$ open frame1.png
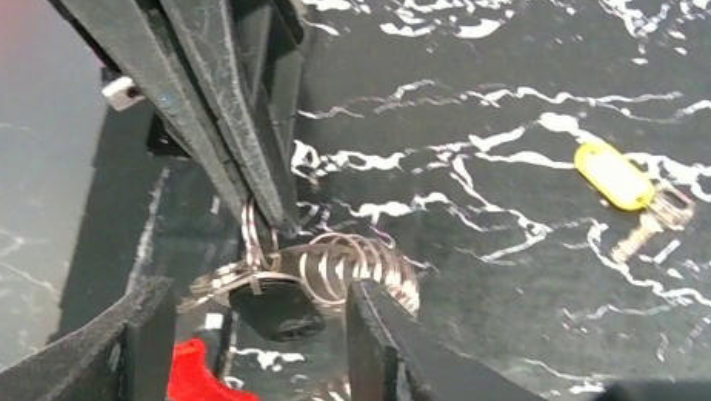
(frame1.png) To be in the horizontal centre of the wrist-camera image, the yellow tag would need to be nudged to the left.
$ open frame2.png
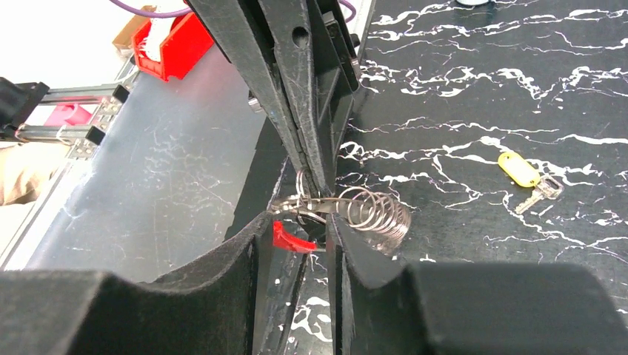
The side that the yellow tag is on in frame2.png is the right.
